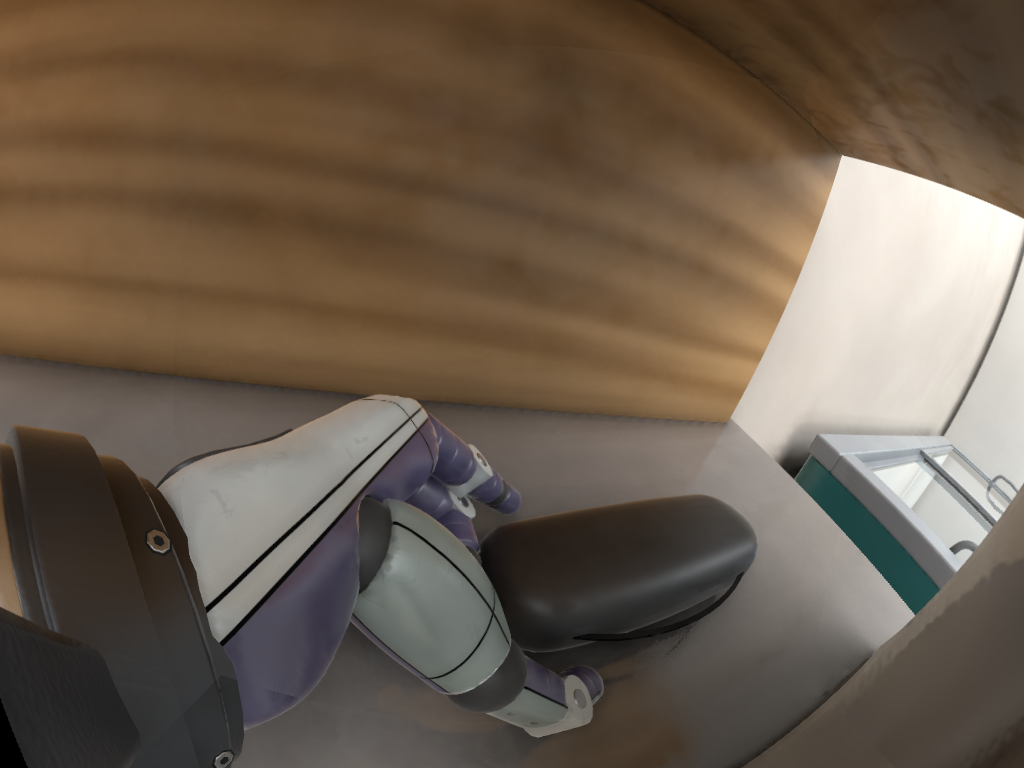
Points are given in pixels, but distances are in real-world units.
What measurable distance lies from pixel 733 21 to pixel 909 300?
0.616 metres

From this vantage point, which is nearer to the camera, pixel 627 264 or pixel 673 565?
pixel 673 565

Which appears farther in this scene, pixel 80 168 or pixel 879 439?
pixel 879 439

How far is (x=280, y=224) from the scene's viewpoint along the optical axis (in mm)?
200

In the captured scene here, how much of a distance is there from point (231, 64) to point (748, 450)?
487mm

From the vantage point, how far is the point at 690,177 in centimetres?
25.4

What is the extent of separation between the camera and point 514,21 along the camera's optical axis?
17.6 cm

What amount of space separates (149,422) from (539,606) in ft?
0.734

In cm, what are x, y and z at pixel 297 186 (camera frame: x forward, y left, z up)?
(19.3, 11.4, 10.5)

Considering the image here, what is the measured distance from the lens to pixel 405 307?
0.249 m

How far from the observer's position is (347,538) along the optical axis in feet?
0.217

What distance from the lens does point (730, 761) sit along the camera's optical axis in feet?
0.361

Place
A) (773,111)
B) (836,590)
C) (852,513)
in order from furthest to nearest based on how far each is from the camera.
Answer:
1. (852,513)
2. (773,111)
3. (836,590)

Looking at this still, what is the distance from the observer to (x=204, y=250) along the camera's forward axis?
191 mm

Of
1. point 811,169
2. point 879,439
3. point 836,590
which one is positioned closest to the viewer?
point 836,590

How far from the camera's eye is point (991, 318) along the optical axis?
2.482ft

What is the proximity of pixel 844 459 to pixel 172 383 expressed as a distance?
683 millimetres

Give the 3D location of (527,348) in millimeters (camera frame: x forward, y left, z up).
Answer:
(289, -10, 24)

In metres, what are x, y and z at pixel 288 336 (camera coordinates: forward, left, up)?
(0.235, 0.134, 0.029)

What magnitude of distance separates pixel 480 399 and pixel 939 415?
1501 mm

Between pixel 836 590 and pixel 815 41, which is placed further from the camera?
pixel 836 590

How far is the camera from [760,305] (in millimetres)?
335

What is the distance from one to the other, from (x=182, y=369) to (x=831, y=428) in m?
0.820
